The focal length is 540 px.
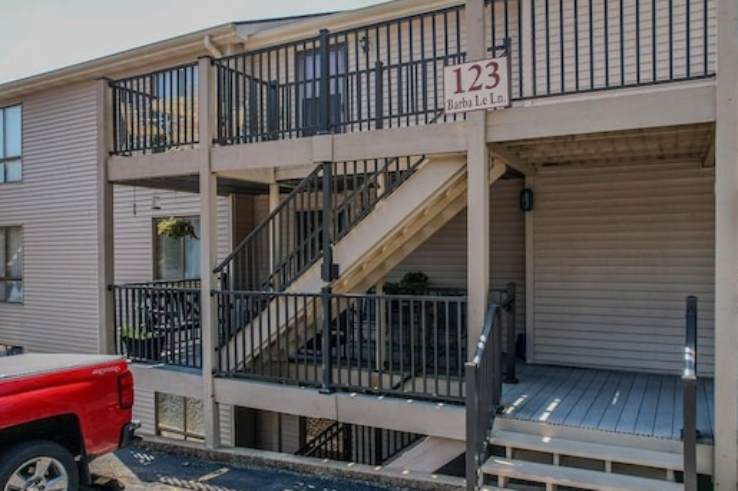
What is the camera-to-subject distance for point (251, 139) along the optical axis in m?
6.72

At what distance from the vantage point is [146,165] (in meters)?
6.90

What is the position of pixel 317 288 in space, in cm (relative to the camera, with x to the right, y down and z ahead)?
(-60, 50, 617)

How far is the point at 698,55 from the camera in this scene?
6628 millimetres

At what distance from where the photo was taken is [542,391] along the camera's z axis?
5767 mm

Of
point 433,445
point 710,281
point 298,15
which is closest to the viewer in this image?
point 433,445

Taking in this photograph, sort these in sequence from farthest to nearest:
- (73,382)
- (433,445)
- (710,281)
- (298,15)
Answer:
(298,15), (710,281), (433,445), (73,382)

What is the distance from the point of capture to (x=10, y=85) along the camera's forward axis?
488 inches

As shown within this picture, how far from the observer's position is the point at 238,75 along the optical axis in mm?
6673

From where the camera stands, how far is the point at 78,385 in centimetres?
454

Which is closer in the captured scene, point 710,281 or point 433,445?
point 433,445

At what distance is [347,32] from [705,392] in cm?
532

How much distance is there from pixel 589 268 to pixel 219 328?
487 cm

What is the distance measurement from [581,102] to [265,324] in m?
4.11

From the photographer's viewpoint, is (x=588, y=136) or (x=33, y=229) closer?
(x=588, y=136)

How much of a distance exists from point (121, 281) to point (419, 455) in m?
8.69

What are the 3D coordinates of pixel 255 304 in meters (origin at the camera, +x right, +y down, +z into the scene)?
(-1.55, 0.81, 7.30)

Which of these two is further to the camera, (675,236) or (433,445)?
(675,236)

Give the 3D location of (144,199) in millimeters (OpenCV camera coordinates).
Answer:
(-4721, -959, 11165)

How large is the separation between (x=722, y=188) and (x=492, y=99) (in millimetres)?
1960

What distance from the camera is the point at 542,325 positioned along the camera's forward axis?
7404 millimetres

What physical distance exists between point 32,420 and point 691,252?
7.14 m

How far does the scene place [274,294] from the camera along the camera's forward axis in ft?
19.4
